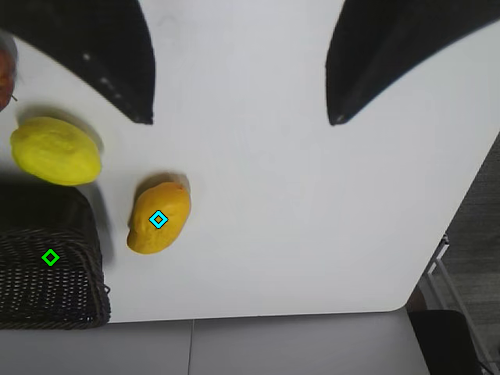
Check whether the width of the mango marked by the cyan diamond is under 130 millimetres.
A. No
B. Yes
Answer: B.
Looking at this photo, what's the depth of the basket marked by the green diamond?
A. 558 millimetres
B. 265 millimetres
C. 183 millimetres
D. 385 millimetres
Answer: A.
